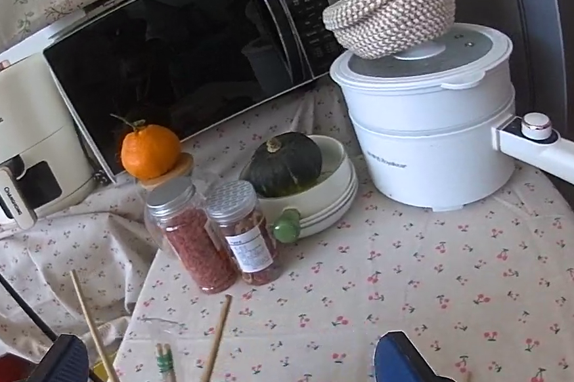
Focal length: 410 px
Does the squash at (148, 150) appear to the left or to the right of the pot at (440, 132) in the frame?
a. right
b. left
b
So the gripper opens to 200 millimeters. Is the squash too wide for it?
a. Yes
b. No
b
